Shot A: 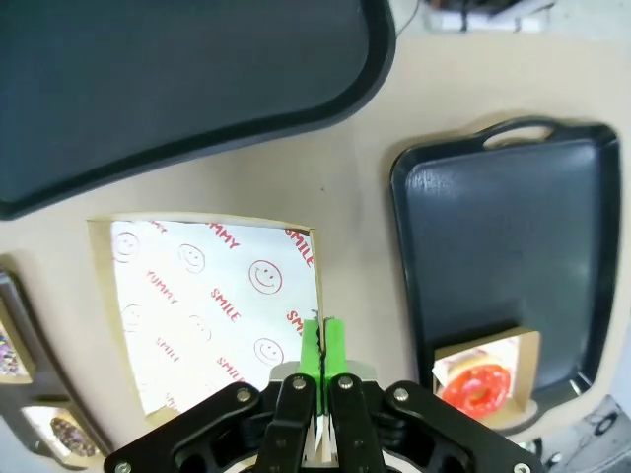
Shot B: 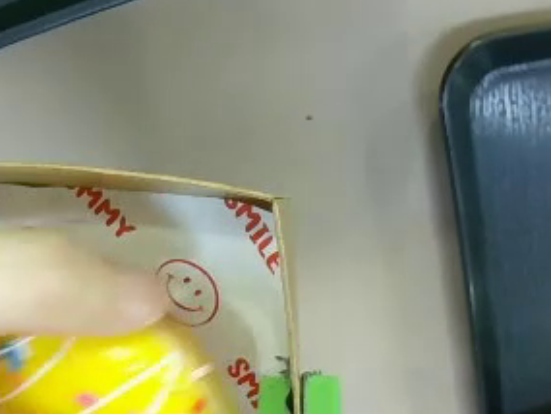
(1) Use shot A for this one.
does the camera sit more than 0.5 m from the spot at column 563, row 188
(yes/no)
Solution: no
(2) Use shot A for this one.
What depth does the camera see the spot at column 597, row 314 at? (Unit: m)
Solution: 0.372
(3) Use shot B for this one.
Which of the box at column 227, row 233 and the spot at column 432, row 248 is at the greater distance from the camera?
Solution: spot at column 432, row 248
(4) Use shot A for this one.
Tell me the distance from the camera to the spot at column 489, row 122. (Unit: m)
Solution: 0.316
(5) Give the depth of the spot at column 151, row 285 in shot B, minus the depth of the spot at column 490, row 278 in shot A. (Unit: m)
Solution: -0.205
